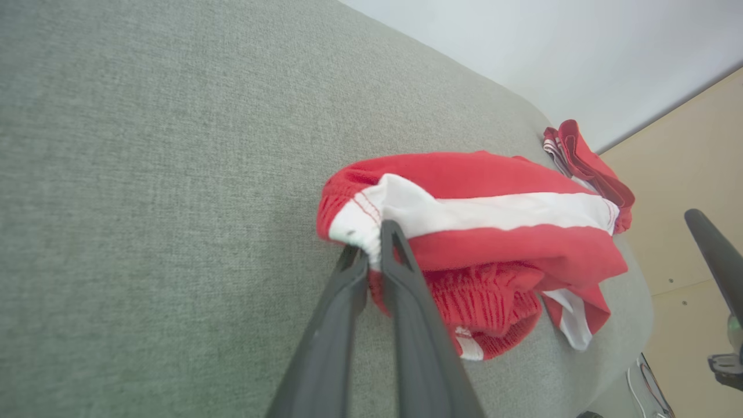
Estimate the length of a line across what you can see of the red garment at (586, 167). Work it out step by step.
Real size ≈ 17.2 cm
Endpoints: (556, 129), (630, 224)
Size in the image = sqrt((630 - 556)^2 + (224 - 129)^2) = 120 px
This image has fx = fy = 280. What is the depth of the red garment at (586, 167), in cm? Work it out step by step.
Distance from the camera = focal length * real size / size in the image = 280 * 17.2 / 120 = 40.1 cm
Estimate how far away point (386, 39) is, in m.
0.330
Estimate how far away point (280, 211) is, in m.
0.147
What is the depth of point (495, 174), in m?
0.171
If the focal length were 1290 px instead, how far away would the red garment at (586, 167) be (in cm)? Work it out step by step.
Distance from the camera = focal length * real size / size in the image = 1290 * 17.2 / 120 = 184.9 cm
